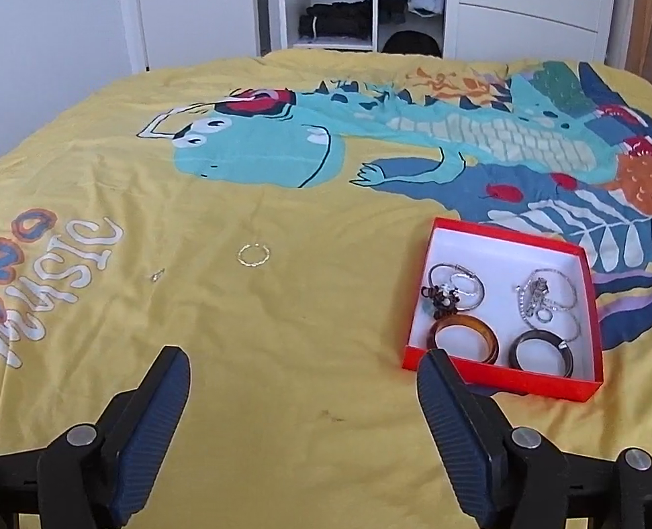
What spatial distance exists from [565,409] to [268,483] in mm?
280

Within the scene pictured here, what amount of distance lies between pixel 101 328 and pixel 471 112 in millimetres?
844

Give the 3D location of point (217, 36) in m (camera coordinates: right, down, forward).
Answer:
(-0.579, -1.244, 1.959)

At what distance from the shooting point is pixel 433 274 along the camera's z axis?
0.473m

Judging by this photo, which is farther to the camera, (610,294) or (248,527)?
(610,294)

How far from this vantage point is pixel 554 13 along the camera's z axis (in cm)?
125.6

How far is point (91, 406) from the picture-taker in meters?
0.335

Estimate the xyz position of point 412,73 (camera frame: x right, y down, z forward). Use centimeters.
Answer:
(25.8, -55.3, 109.8)

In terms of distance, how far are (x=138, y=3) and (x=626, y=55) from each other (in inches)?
101.23

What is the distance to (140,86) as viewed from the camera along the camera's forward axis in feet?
3.702

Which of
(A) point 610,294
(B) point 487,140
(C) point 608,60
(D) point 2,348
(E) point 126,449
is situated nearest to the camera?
(E) point 126,449

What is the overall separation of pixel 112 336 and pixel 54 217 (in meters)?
0.307

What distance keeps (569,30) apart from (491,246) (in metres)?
1.457

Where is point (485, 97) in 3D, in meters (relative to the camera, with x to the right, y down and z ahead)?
(0.412, -0.420, 0.939)

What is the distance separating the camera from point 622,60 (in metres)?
1.216

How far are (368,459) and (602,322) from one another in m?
0.308

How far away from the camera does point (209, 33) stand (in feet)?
6.436

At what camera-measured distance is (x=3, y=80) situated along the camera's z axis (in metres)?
1.306

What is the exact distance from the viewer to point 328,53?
1.199m

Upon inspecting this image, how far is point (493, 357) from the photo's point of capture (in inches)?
15.14

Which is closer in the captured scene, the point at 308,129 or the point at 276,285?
the point at 276,285

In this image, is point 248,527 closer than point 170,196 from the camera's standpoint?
Yes

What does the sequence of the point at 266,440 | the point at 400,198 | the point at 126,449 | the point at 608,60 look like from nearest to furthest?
the point at 126,449, the point at 266,440, the point at 400,198, the point at 608,60
